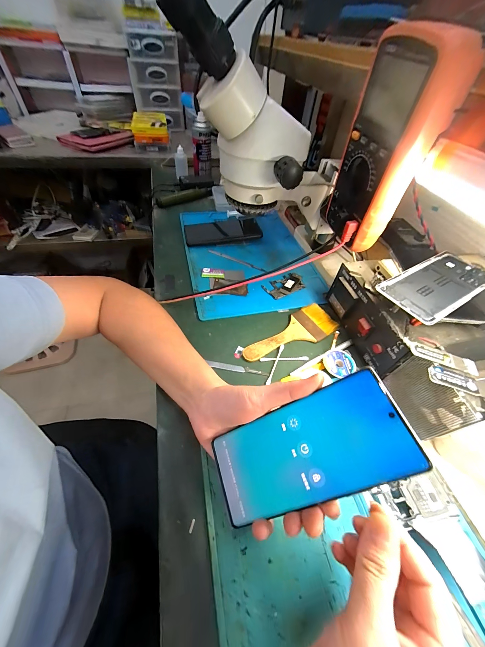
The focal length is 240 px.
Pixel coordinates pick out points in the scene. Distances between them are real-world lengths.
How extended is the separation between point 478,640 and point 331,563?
0.119 m

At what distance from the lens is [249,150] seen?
0.306 m

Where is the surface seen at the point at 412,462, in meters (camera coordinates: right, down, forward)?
(0.110, 0.090, 0.155)

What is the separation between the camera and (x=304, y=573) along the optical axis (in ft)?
0.684

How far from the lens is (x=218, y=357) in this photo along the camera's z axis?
345mm

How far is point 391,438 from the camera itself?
0.165m

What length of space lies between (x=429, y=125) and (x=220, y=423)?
1.024 ft

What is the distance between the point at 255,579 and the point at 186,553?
0.062 m

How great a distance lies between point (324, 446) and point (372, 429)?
37 mm

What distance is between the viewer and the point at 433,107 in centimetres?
18.8

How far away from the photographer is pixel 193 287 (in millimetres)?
436

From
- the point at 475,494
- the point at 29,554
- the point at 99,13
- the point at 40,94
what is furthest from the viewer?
the point at 40,94

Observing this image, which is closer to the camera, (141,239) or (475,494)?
(475,494)

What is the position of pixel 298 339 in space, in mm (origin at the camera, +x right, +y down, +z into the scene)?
(87, 25, 373)

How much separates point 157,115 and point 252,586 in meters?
1.112

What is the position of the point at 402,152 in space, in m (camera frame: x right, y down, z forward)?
(0.143, -0.152, 0.214)

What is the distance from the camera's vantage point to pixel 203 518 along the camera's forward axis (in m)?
0.228

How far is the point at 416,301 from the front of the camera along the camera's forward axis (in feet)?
0.924

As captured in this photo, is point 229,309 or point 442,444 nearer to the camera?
point 442,444

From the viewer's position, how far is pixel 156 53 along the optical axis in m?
0.773

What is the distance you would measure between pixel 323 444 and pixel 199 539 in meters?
0.149

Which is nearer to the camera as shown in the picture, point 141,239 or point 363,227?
point 363,227

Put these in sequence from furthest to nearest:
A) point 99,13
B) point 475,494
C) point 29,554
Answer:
point 99,13 → point 475,494 → point 29,554
